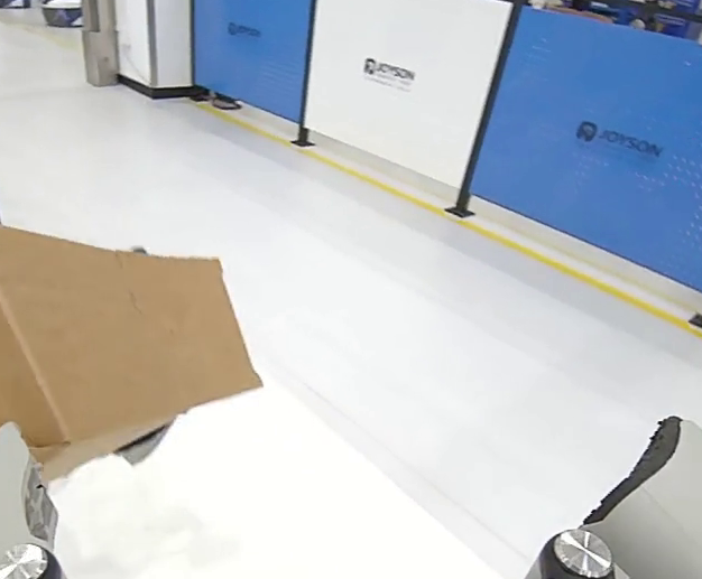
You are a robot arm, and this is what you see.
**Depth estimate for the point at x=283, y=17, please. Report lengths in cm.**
358

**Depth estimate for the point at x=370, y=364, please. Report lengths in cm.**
181

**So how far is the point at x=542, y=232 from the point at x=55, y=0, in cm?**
416

